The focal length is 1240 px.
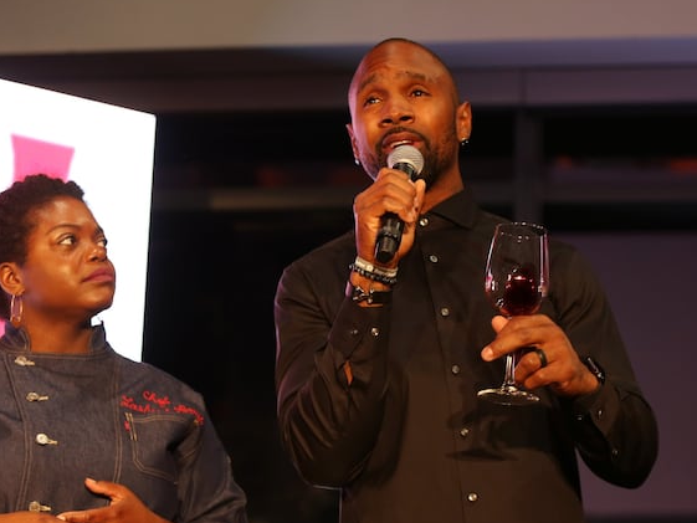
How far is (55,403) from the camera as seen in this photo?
8.18 feet

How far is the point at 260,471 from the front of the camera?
15.6 ft

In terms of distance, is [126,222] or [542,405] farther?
[126,222]

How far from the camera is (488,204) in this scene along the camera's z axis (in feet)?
15.5

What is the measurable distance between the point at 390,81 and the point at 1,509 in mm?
1136

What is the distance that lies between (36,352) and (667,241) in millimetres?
2847

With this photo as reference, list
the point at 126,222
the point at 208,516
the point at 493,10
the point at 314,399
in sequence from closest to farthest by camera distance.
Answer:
the point at 314,399 < the point at 208,516 < the point at 126,222 < the point at 493,10

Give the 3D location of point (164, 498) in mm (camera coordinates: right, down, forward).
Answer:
(-372, 480, 2515)

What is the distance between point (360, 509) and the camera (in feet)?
7.55

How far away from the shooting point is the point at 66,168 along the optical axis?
317 centimetres

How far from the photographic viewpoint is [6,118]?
121 inches

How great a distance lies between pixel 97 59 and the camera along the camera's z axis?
4.48 m

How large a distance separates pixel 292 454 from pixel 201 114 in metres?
2.73

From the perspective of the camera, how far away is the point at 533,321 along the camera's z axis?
208 centimetres

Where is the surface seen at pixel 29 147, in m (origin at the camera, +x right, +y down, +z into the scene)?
(-0.80, -0.28, 3.10)

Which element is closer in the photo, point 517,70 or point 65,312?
point 65,312

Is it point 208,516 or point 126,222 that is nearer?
point 208,516

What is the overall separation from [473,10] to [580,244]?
1074 mm

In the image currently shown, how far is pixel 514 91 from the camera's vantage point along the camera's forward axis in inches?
180

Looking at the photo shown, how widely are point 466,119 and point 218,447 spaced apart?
2.93 feet

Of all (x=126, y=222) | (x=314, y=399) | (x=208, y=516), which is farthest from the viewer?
(x=126, y=222)

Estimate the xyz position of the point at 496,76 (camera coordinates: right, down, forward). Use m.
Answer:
(0.54, -0.68, 4.57)

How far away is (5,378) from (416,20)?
7.23 feet
